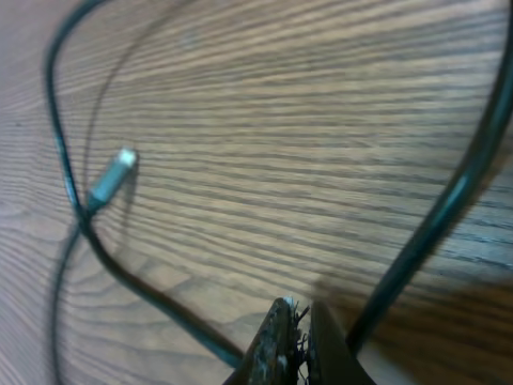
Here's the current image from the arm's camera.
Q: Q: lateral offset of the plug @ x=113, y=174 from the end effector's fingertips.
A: 10.8 centimeters to the left.
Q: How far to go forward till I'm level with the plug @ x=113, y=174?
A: 10.5 centimeters.
